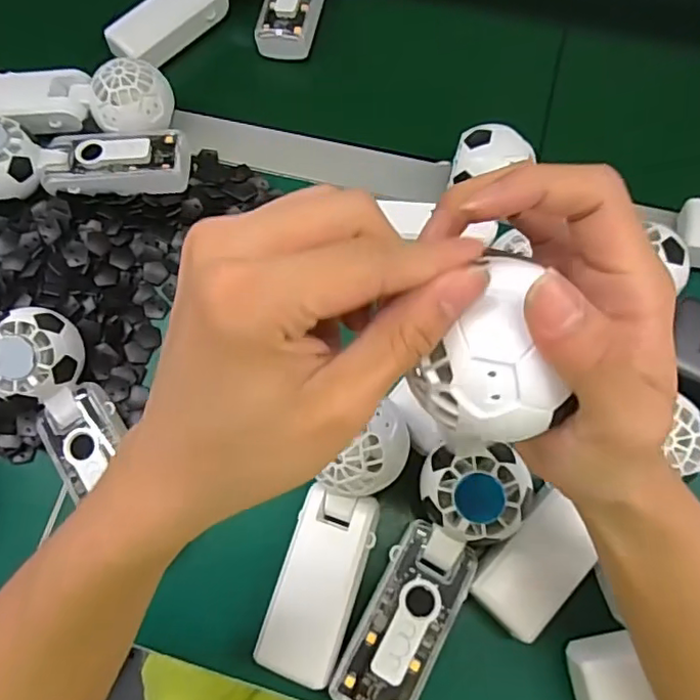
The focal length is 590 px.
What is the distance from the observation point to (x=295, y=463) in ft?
0.61

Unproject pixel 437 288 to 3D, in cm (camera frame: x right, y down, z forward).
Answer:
(2.6, -1.9, 17.6)

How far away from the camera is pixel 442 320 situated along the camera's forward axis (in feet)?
0.59

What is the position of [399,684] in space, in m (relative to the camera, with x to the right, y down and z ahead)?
(0.027, 0.185, 0.336)

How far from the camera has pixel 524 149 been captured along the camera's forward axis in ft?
1.33

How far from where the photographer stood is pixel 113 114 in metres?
0.43

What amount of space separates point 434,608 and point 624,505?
0.16m

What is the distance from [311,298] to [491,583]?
10.32 inches

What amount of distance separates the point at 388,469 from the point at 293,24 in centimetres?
38.1

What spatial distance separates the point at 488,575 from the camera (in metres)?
0.35

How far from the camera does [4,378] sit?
0.36 m

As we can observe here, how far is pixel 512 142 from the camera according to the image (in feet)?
1.33

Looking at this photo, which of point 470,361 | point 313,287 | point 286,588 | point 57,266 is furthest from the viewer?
point 57,266

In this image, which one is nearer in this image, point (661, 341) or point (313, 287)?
point (313, 287)

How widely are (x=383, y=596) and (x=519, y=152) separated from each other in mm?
300

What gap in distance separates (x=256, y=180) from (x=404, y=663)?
350mm

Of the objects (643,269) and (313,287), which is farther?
(643,269)

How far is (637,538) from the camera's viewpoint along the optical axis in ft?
0.77

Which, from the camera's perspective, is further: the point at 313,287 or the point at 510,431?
the point at 510,431

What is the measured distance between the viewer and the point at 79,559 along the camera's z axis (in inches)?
8.34

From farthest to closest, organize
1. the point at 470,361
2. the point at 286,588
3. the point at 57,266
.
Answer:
the point at 57,266
the point at 286,588
the point at 470,361

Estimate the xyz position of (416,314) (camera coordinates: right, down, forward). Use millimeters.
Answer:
(19, -11, 176)
